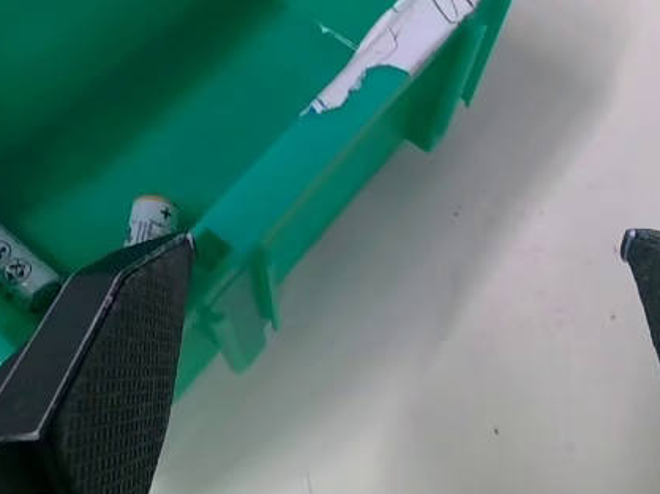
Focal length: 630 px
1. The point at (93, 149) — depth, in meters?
Looks like 0.214 m.
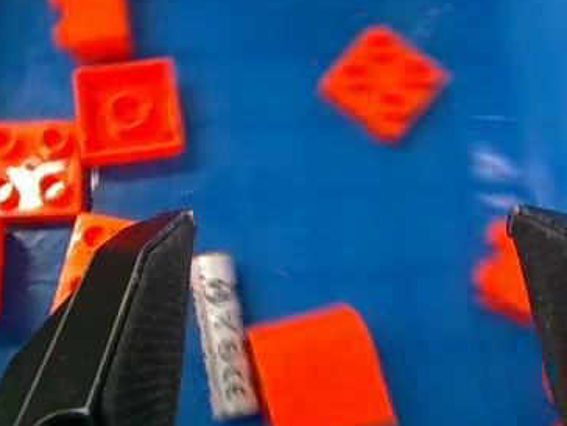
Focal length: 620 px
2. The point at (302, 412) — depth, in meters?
Looks like 0.161 m.
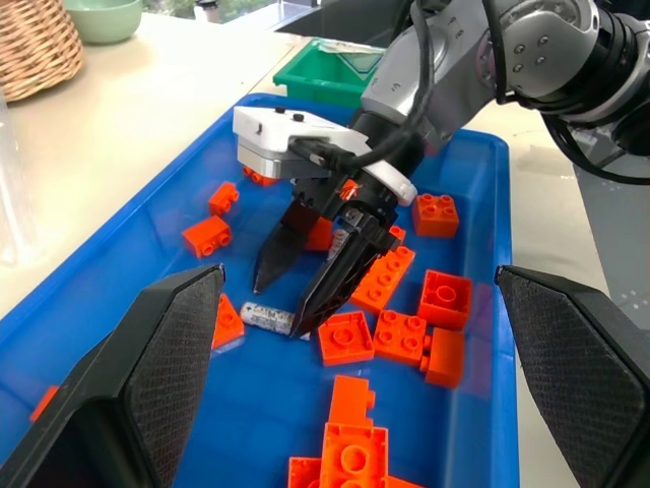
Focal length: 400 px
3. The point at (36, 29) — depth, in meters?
Looks like 0.435 m.
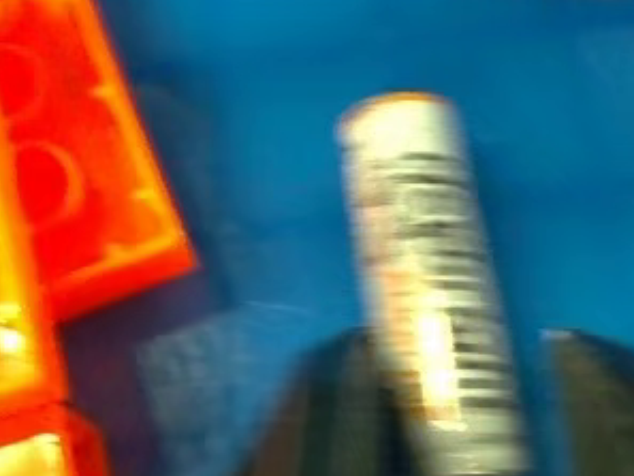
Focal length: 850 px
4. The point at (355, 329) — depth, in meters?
Looks like 0.104 m.
